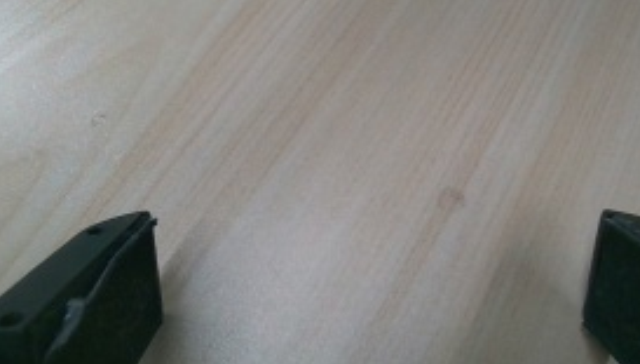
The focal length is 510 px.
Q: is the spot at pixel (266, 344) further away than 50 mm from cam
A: Yes
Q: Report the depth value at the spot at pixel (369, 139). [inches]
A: The depth is 4.8 in.
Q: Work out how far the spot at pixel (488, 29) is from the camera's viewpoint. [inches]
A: Somewhere near 5.6 in.
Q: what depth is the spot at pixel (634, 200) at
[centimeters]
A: Close to 11.4 cm.
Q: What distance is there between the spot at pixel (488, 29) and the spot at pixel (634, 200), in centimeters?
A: Straight line: 5.9 cm.
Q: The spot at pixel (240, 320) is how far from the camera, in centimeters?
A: 10.0 cm.
